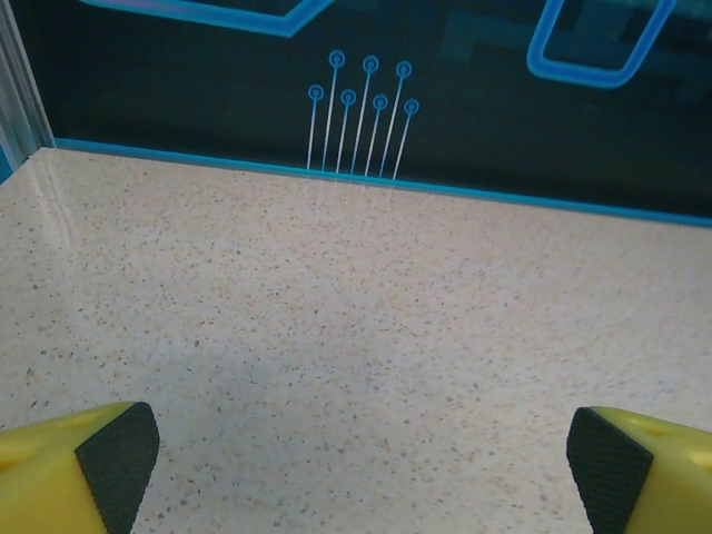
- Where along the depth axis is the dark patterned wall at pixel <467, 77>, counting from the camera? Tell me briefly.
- Somewhere near 482 mm.
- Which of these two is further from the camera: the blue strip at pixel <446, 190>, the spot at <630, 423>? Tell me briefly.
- Probably the blue strip at pixel <446, 190>.
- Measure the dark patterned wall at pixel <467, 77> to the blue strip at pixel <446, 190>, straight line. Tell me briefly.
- ~142 mm
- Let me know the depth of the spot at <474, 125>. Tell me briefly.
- Close to 520 mm.
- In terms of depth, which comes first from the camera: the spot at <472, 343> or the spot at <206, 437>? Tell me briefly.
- It looks like the spot at <206, 437> is nearer.
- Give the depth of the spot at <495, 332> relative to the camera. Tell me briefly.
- 376 mm from the camera.
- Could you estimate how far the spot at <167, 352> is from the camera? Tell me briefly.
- 310 mm from the camera.
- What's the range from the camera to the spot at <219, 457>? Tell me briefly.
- About 262 mm from the camera.
